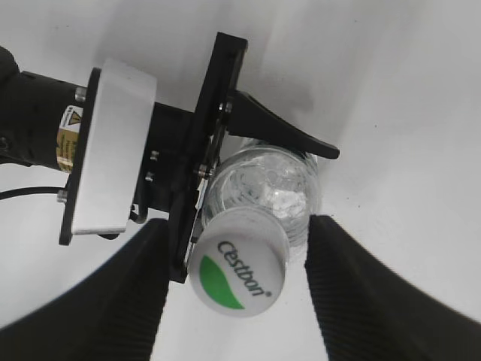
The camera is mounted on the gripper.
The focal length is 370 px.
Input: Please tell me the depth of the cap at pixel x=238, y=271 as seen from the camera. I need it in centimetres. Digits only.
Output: 8.2
